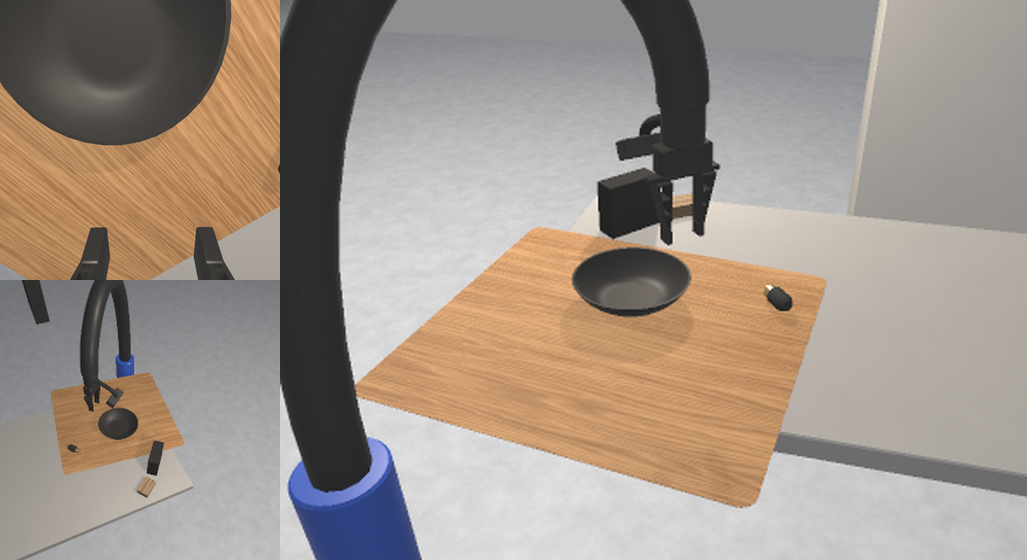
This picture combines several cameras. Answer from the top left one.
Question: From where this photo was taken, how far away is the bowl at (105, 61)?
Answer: Around 180 millimetres

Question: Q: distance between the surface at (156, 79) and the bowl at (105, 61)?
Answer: Around 41 millimetres

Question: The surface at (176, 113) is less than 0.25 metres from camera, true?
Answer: Yep

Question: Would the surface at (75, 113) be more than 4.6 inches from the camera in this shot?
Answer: Yep

